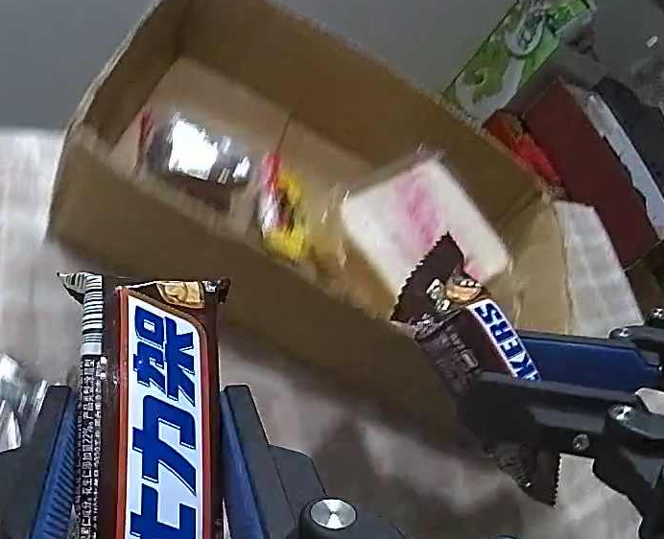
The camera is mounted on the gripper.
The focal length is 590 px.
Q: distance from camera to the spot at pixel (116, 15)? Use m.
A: about 0.648 metres
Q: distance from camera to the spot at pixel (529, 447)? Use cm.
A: about 15.9 centimetres
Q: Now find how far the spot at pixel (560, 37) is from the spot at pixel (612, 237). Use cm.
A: about 31.7 centimetres
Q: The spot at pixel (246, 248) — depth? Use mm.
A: about 211 millimetres
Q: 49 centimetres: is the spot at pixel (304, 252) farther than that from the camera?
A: no
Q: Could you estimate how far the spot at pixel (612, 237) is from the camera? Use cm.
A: about 87.0 centimetres
